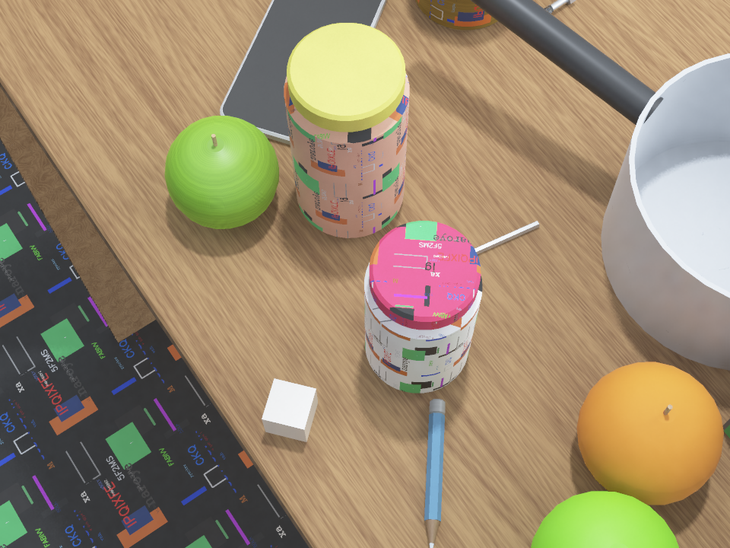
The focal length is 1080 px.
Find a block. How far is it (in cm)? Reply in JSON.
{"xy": [290, 410], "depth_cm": 62.2}
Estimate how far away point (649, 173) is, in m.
0.712
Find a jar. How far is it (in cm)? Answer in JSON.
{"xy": [347, 128], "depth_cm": 57.9}
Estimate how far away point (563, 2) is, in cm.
76.9
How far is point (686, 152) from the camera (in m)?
0.718
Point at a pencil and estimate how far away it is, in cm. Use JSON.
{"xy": [434, 468], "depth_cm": 62.4}
